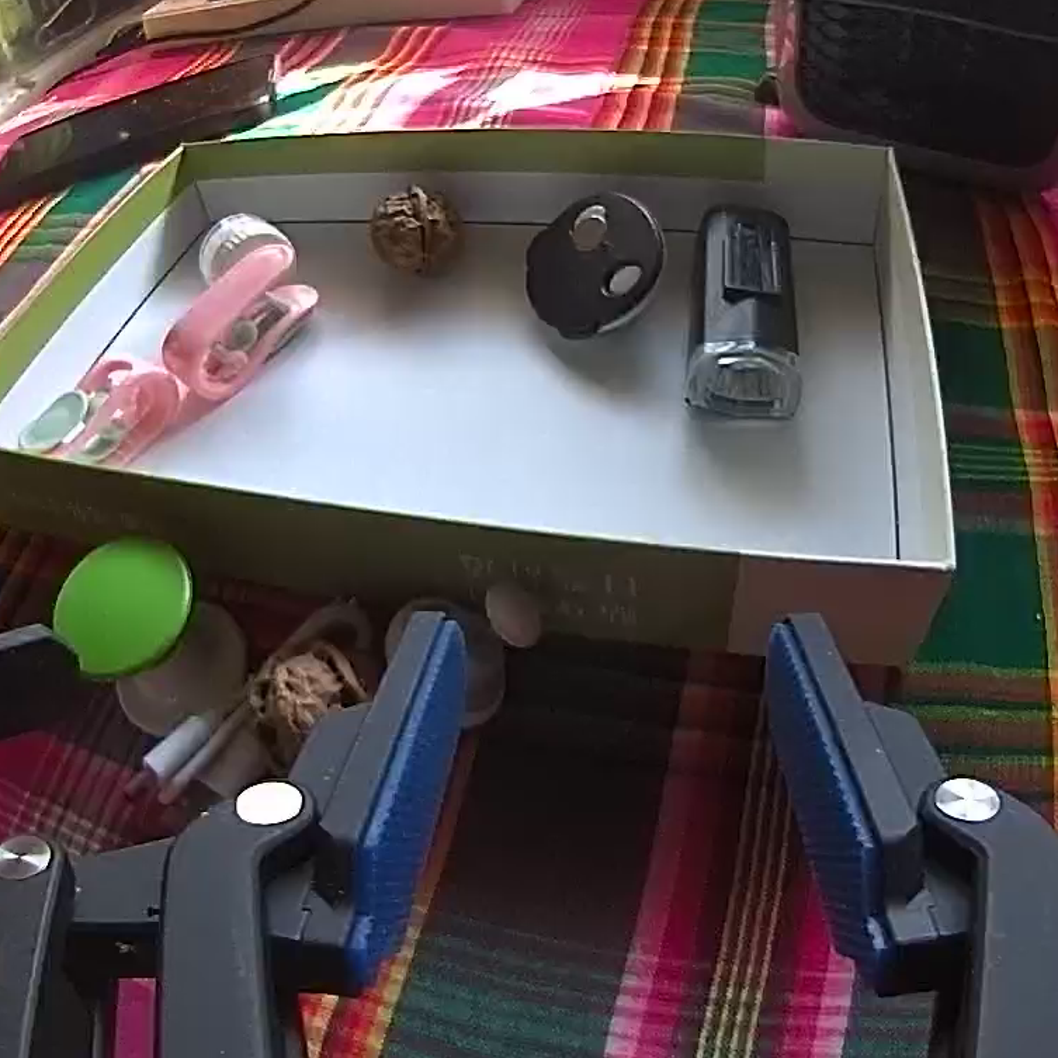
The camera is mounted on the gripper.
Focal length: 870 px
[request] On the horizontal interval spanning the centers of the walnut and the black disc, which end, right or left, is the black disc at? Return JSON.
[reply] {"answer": "right"}
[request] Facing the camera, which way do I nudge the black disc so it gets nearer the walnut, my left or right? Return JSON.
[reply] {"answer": "right"}
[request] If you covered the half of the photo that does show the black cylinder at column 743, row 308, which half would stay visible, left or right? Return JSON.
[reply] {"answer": "left"}
